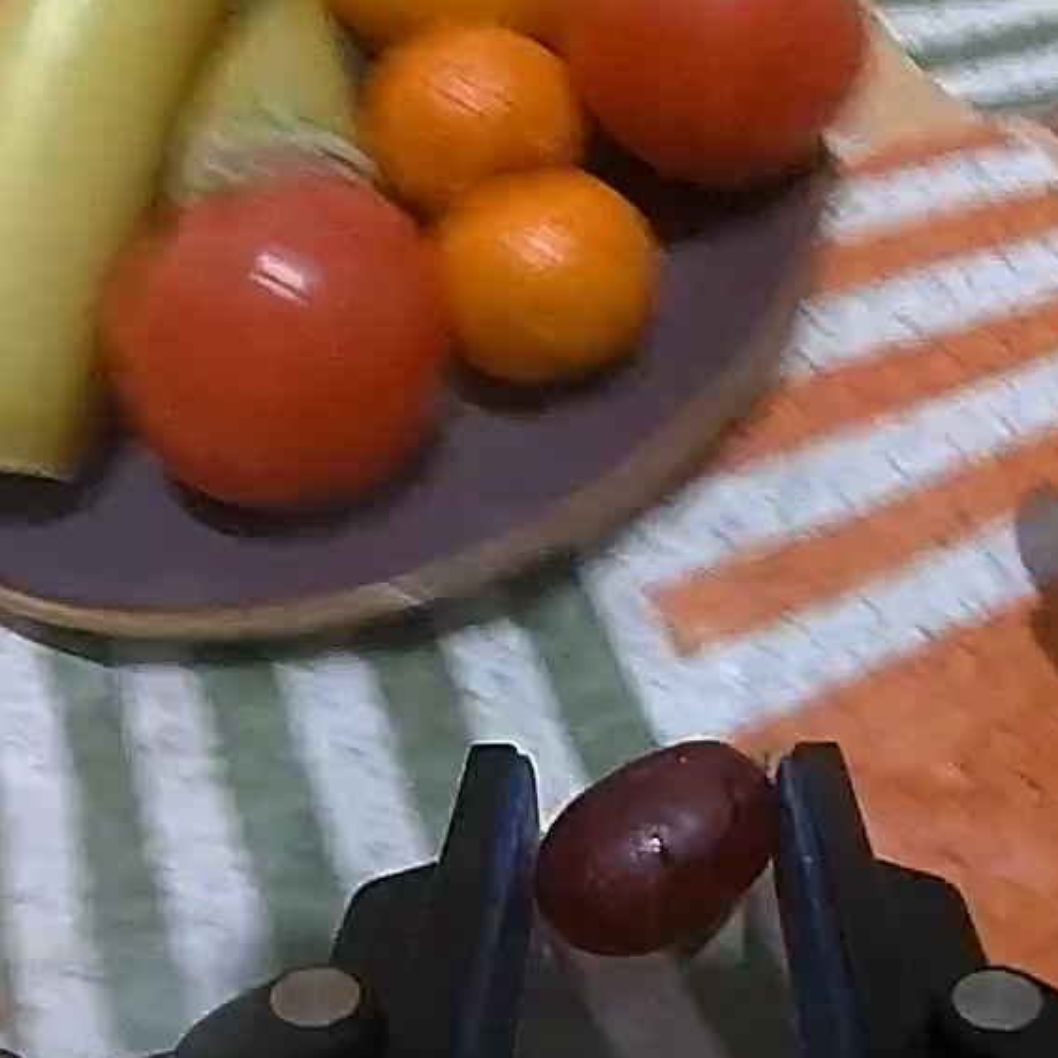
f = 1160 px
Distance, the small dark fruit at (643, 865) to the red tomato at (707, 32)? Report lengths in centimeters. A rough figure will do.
12 cm
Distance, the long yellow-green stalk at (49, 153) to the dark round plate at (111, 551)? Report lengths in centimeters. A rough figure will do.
6 cm
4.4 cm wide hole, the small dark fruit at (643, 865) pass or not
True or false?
True
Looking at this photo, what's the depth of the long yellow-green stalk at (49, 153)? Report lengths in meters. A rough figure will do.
0.14 m
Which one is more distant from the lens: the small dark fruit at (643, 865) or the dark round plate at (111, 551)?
The dark round plate
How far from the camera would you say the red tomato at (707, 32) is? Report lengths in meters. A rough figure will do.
0.17 m
